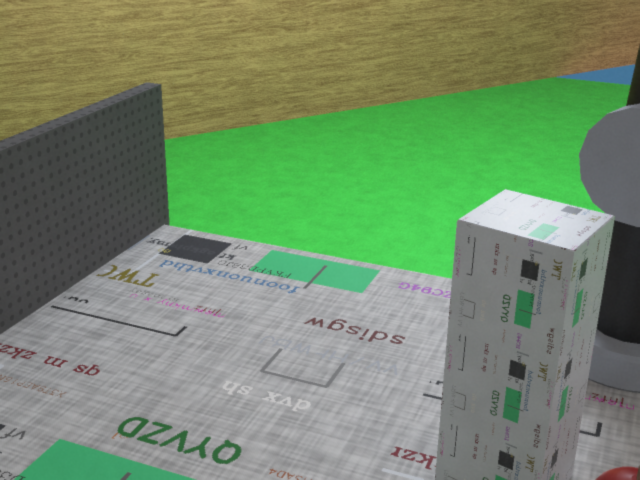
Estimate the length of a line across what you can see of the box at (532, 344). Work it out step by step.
Real size ≈ 10.1 cm
Edges: (448, 331), (591, 354)
Size in the image = √((591 - 448)² + (354 - 331)²) = 145 px
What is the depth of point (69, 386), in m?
0.75
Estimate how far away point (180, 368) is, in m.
0.78
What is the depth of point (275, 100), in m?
3.93
